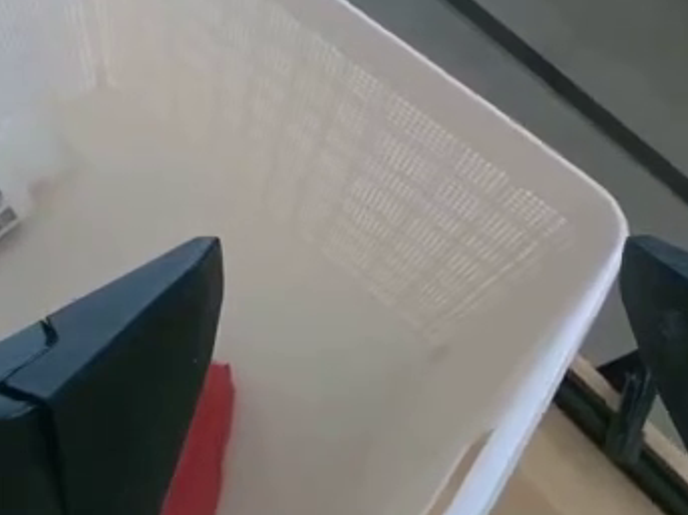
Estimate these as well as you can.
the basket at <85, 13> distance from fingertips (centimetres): 40.0
